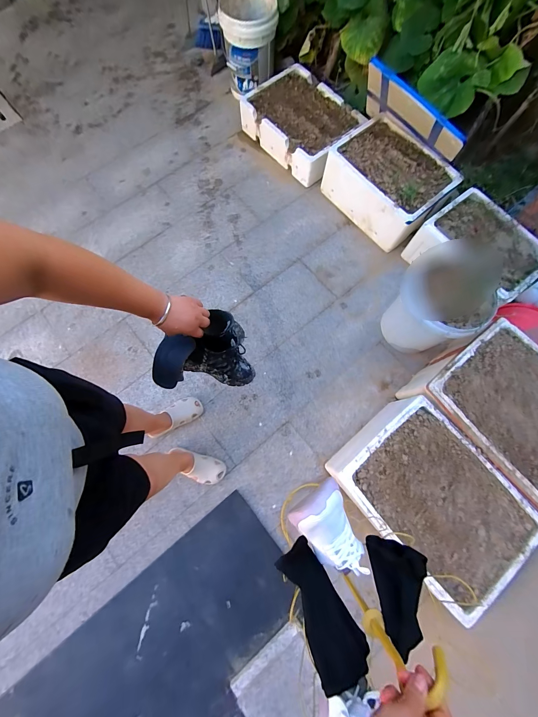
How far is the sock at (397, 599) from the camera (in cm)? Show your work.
Edge pixels: (376, 535), (405, 663)
True size ≈ 22.1 cm
Size in pixels = √((405 - 376)² + (663 - 535)²) = 131 px
Focal length ≈ 280 px
Depth = focal length · true size / size in pixels = 280 · 22.1 / 131 = 47.2 cm
